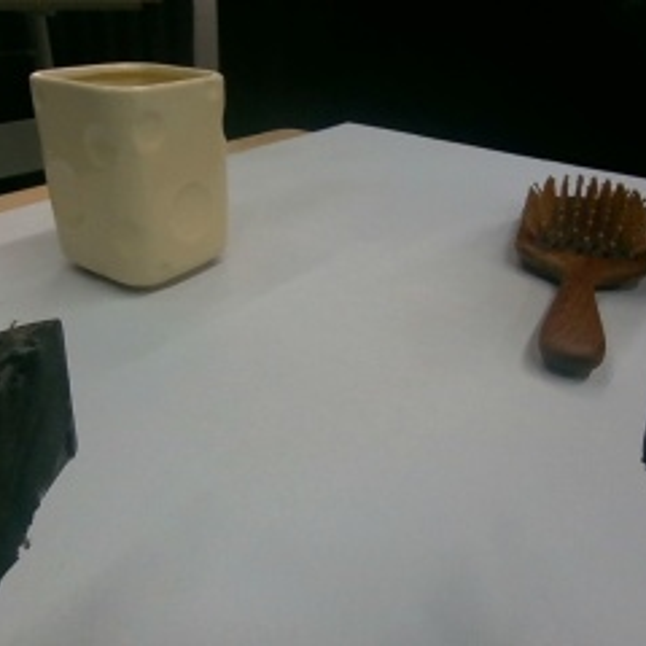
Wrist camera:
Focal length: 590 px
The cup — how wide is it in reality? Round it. 10 cm.
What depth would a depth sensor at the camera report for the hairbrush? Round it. 37 cm.
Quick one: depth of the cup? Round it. 29 cm.
